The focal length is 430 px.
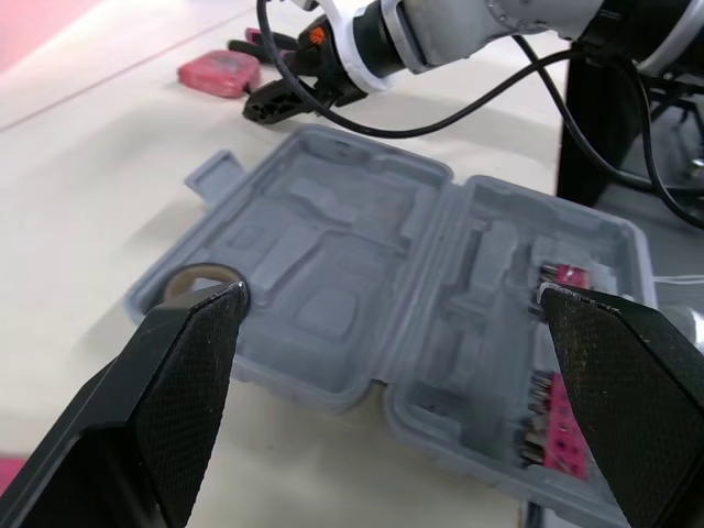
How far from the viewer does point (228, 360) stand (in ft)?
0.297

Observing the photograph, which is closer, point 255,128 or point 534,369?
point 534,369

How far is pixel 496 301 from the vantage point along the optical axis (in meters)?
0.238

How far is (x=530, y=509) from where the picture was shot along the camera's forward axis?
167 millimetres

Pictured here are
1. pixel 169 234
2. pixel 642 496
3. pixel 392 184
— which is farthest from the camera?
pixel 392 184

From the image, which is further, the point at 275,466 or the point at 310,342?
the point at 310,342

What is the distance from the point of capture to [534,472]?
16.9 cm

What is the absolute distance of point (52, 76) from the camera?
37.8 centimetres

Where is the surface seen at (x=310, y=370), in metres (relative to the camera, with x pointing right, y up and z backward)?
(-0.019, -0.050, -0.199)

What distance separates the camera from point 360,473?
0.177 m

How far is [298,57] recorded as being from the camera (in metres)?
0.319

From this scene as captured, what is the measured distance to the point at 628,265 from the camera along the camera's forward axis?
273mm

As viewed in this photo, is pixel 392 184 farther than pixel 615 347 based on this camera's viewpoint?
Yes

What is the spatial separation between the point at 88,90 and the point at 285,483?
1.200ft

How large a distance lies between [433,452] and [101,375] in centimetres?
13.9

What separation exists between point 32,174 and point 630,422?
1.137ft

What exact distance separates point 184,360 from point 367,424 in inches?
5.46

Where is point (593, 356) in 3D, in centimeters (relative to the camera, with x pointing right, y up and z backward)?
(4.5, -1.8, -8.1)

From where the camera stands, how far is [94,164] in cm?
30.0

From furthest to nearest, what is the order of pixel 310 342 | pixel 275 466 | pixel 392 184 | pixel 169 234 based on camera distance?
pixel 392 184
pixel 169 234
pixel 310 342
pixel 275 466

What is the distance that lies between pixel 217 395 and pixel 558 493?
0.144m

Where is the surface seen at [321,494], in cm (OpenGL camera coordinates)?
(-1.2, -9.2, -17.0)

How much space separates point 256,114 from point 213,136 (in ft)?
0.131
